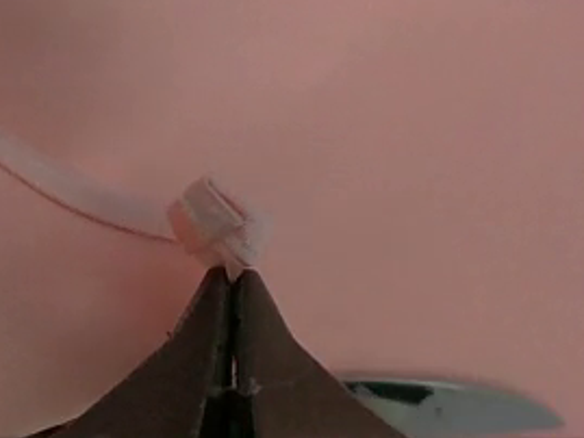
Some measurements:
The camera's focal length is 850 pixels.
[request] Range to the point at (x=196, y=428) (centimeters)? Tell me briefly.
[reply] Its depth is about 8.3 centimeters.
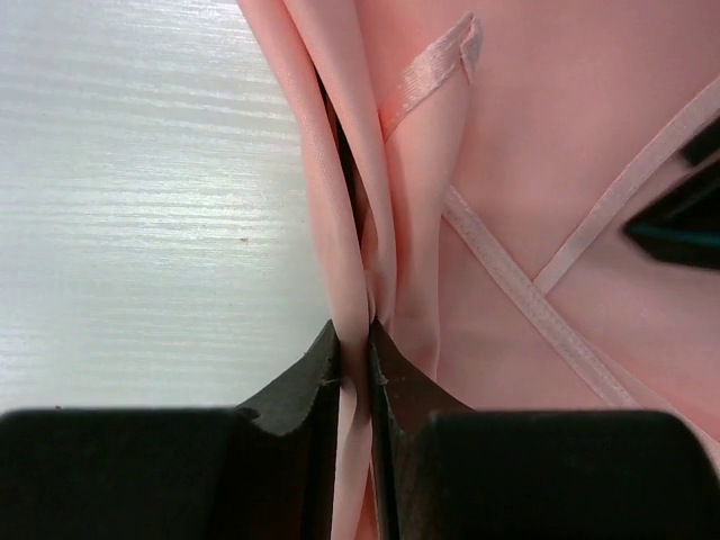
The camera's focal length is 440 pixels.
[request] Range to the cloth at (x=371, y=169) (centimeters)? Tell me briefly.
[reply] Its depth is about 12.5 centimeters.
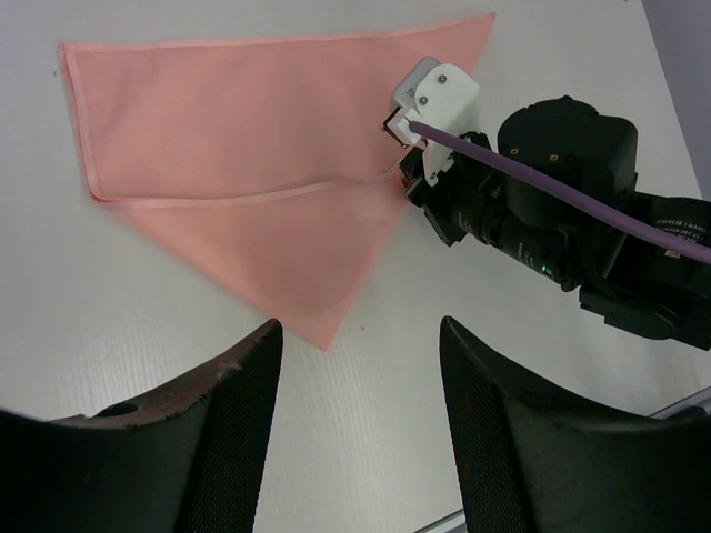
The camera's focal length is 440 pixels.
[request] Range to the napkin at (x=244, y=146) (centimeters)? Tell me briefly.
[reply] Its depth is about 42.1 centimeters.
